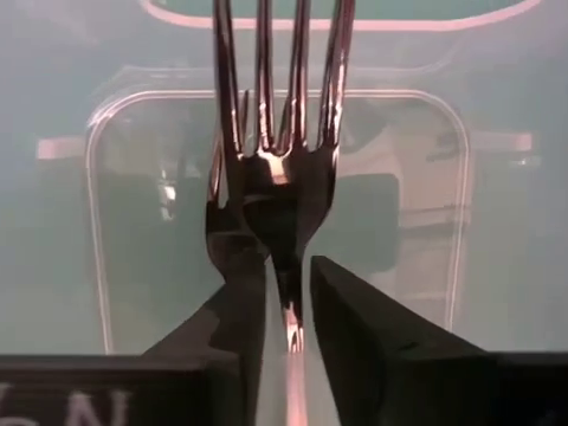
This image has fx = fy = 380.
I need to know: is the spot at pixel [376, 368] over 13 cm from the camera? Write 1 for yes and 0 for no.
0
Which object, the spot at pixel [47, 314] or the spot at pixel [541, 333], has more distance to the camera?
the spot at pixel [541, 333]
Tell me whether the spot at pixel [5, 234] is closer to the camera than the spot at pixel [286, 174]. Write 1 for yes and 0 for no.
0
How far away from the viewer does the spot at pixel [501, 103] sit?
~12.6 cm
